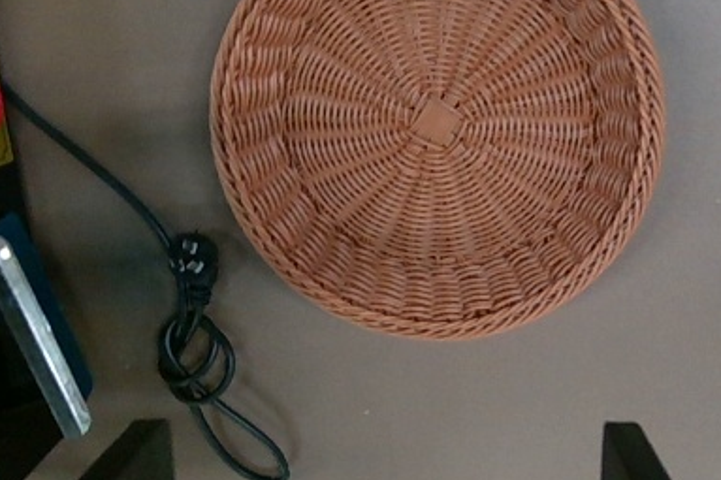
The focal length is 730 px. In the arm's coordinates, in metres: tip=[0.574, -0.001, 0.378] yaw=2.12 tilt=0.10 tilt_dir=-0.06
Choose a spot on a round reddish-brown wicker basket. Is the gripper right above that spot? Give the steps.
Round reddish-brown wicker basket: pixel (439, 115)
Going straight down, the gripper lands at: (457, 147)
Offset right in the image ≈ -0.012 m
Offset up in the image ≈ 0.023 m
Image right, in the arm's axes = (cos(yaw), sin(yaw)) = (cos(2.12), sin(2.12)) = (-0.522, 0.853)
Image up, in the arm's axes = (-sin(yaw), cos(yaw)) = (-0.853, -0.522)
Move = offset right × image right + offset up × image up = -0.012 × (-0.522, 0.853) + 0.023 × (-0.853, -0.522) = (-0.013, -0.022) m
Target = tip + move = (0.574, -0.001) + (-0.013, -0.022) = (0.561, -0.023) m
Distance to move = √((-0.013)² + (-0.022)²) = 0.026 m
Lined up (within 0.02 m)? 0.026 ≥ 0.02, so no
